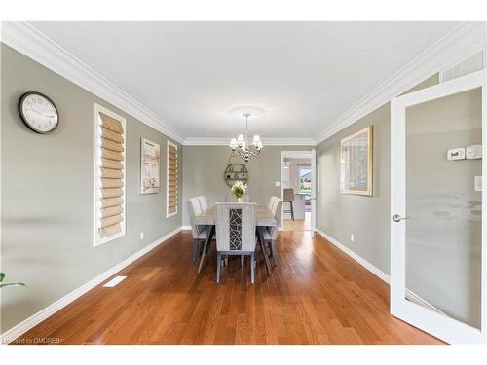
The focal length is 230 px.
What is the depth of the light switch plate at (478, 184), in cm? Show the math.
Edge pixels: (478, 175), (478, 191)
Actual size ≈ 11.6 cm
Size in the image = 191 - 175 = 16 px
Depth = focal length * actual size / size in the image = 230 * 11.6 / 16 = 166.8 cm
